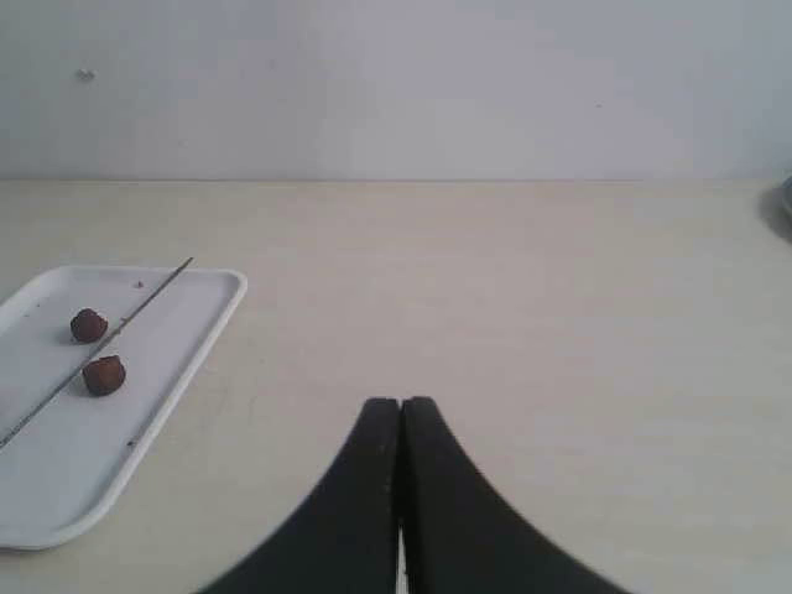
**how far in front of the tool tip is the tray located at 197,352, along the approach
Answer in centimetres.**
26.7cm in the pointing direction.

**Quick one: lateral offset from the jaws to the tray located at 197,352 (centimetres)?**
13.1cm left to line up with the tray located at 197,352.

